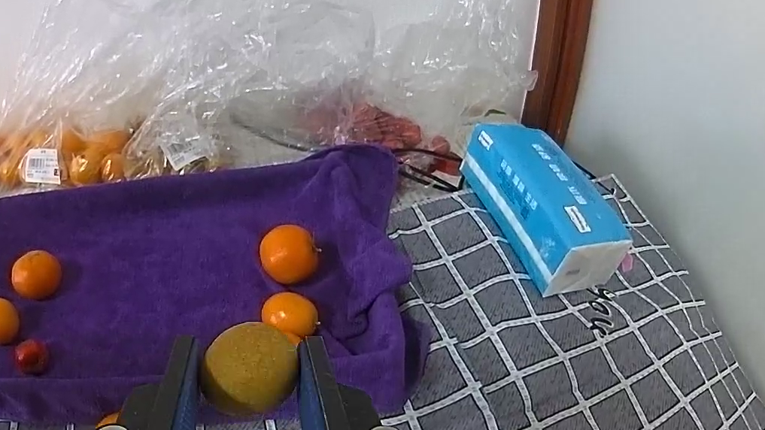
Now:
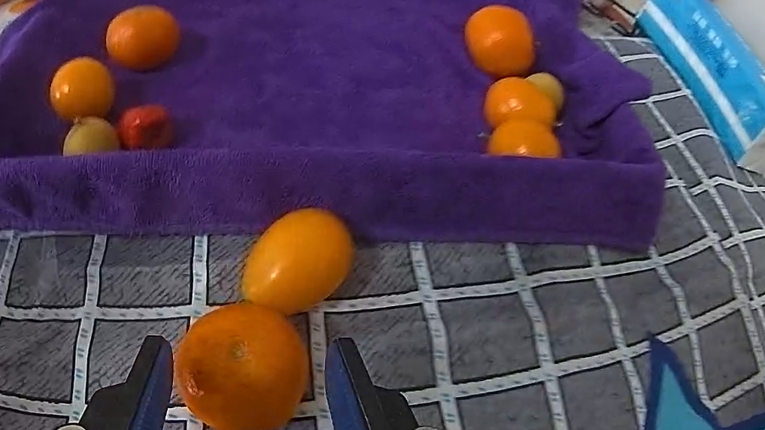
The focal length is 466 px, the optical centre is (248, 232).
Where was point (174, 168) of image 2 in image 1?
[44, 390]
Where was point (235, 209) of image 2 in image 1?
[84, 411]
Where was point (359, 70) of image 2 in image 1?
[182, 292]
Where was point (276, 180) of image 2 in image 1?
[100, 396]
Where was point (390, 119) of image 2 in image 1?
[195, 333]
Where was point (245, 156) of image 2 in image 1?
[81, 384]
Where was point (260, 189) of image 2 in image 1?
[93, 401]
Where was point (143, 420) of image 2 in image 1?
on the gripper
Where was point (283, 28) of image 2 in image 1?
[136, 256]
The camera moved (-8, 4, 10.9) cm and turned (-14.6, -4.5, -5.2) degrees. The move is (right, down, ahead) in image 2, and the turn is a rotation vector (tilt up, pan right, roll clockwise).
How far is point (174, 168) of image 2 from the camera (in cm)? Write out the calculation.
Match in image 1: (44, 390)
Lens distortion: too large to triangulate
Depth by eye ≈ 15.9 cm
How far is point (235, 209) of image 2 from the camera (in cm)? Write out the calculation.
Match in image 1: (84, 411)
Lens distortion: too large to triangulate
Depth by eye ≈ 16.7 cm
